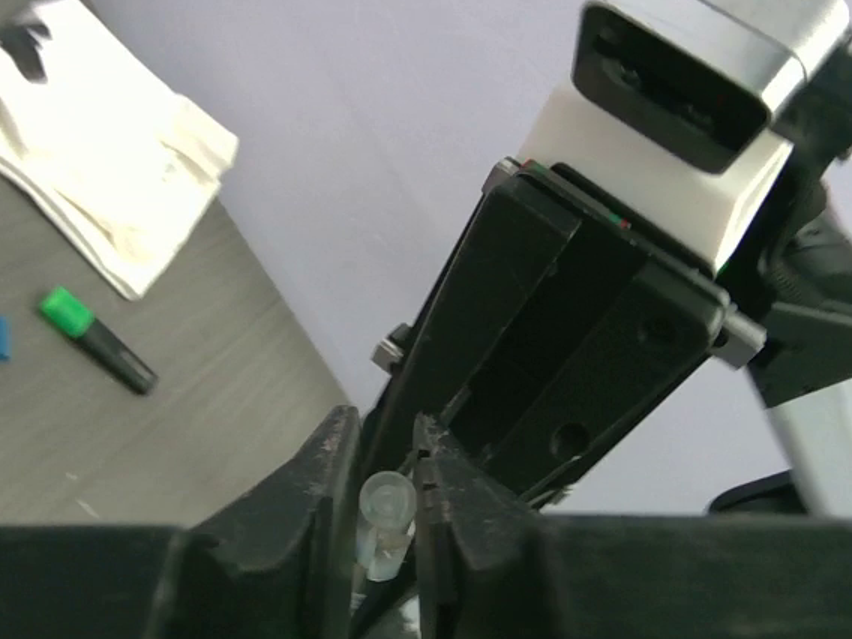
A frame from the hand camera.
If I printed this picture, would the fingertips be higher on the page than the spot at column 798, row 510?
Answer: Yes.
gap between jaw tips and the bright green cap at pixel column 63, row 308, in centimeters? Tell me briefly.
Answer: The bright green cap at pixel column 63, row 308 lies roughly 41.5 cm from the fingertips.
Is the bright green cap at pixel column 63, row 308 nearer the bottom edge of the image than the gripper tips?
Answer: No.
